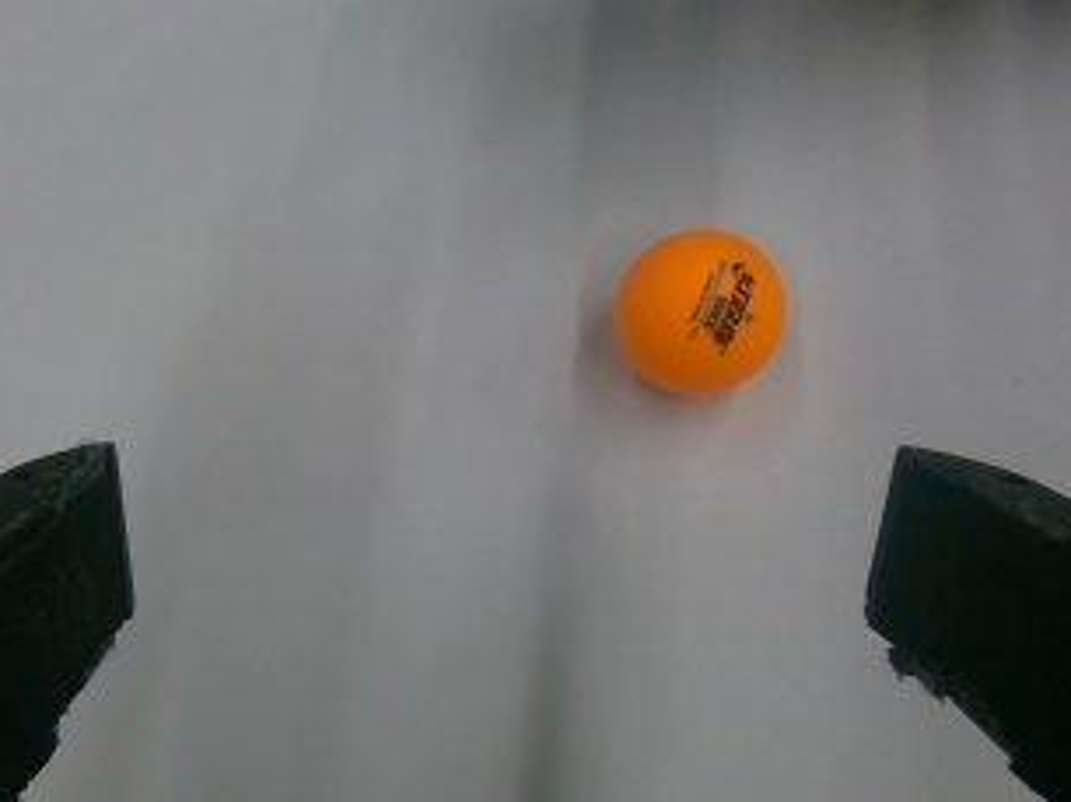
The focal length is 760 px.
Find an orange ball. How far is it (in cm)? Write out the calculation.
Pixel: (701, 306)
Opposite edges: (617, 313), (785, 313)
Apparent size = 785 - 617 = 168 px
True size ≈ 3.7 cm
Depth = focal length · true size / apparent size = 760 · 3.7 / 168 = 16.7 cm
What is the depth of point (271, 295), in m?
0.236
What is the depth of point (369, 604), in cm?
19.7
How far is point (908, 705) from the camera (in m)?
0.169
